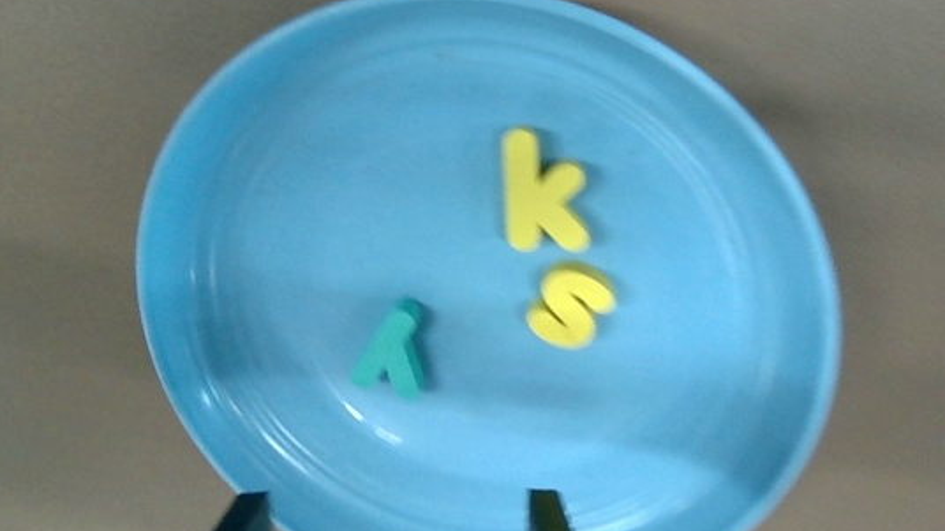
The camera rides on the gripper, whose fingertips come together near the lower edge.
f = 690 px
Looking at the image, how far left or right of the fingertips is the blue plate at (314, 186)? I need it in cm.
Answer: left by 2.7 centimetres
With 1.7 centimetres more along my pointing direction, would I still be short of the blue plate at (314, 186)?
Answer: yes
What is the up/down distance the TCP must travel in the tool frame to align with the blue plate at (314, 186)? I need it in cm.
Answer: up by 8.1 centimetres
